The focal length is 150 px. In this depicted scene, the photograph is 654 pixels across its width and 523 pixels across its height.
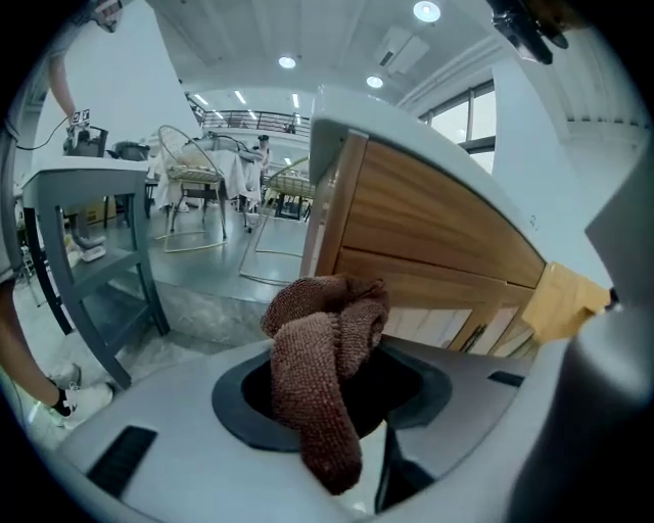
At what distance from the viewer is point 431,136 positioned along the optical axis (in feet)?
0.264

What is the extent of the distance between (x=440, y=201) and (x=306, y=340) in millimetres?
129

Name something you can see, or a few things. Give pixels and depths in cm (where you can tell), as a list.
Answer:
- brown knitted cloth [318,358]: 6.1 cm
- grey table [71,189]
- sink cabinet [433,231]: 10.4 cm

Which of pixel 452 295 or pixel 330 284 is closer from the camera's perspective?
pixel 330 284

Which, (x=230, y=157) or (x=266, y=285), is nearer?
(x=266, y=285)

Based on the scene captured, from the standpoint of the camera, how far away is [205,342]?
0.536 m

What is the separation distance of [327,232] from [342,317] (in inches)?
2.10

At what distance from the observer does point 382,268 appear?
4.37 inches

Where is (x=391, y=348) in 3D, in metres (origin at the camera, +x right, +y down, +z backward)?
(0.035, 0.049, -0.076)

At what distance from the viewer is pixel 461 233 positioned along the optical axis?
0.109 m

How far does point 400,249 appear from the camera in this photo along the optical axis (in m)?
0.104

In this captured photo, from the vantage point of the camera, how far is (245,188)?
1.142 meters

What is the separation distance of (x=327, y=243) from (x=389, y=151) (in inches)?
2.94

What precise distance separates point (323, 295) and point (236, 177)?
1.359m

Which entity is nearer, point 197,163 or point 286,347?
point 286,347

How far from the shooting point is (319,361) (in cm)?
6.0

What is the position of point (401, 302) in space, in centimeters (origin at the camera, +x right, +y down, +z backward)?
(6.3, 3.6, -12.4)

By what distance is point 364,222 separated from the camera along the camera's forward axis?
0.094 m
